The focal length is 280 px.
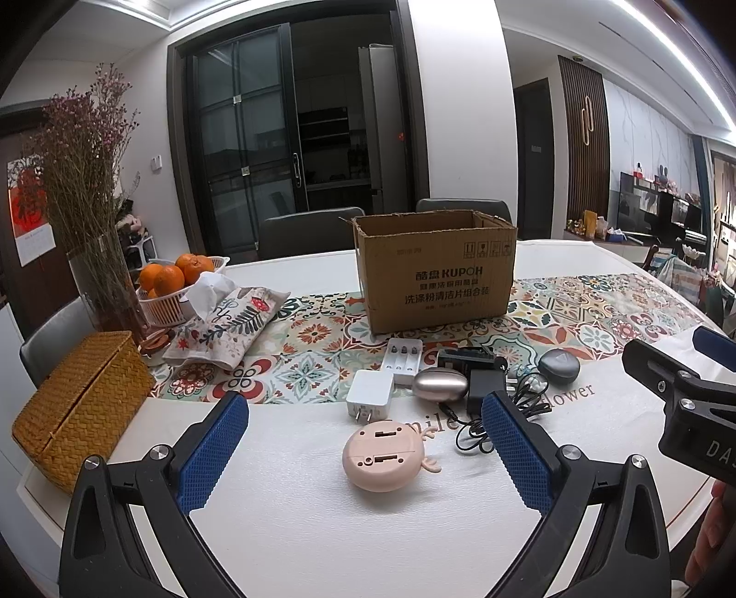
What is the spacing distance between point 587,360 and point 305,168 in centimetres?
184.0

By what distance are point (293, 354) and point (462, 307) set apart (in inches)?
10.23

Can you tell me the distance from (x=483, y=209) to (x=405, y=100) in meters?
0.970

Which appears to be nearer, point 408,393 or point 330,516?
point 330,516

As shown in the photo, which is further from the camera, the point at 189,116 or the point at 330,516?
the point at 189,116

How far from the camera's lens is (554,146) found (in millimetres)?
2086

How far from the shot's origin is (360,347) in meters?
0.402

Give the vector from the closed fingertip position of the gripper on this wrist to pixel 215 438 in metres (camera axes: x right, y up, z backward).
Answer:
(-0.050, -0.007, 0.052)

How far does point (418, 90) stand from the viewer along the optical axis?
3.876 feet

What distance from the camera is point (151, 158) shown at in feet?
4.131

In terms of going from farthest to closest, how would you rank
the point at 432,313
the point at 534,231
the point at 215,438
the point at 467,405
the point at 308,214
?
the point at 534,231, the point at 308,214, the point at 432,313, the point at 467,405, the point at 215,438

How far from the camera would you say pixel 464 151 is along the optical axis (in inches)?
53.63

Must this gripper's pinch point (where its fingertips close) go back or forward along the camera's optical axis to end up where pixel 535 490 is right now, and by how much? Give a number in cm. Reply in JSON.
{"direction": "back", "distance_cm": 7.2}

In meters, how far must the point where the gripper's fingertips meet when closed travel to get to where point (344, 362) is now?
0.248

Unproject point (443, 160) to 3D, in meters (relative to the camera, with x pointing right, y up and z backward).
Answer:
(0.446, 0.863, -1.392)

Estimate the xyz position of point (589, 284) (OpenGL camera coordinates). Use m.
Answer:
(0.523, 0.065, -0.502)

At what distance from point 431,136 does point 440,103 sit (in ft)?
0.726

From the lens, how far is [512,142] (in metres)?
1.314

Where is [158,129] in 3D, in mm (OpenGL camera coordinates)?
(-1343, 1191, -1168)

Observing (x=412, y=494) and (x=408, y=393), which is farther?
(x=408, y=393)

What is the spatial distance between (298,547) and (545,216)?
3674 millimetres

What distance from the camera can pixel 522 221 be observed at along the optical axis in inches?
128.59

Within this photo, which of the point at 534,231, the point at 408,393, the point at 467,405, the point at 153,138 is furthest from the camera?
the point at 534,231

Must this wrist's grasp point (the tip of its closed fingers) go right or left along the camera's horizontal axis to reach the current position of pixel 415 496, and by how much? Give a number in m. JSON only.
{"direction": "right", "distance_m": 0.043}

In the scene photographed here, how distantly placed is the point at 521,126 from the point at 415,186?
8.833ft

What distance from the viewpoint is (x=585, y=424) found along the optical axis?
0.737 ft

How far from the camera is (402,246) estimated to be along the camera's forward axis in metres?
0.351
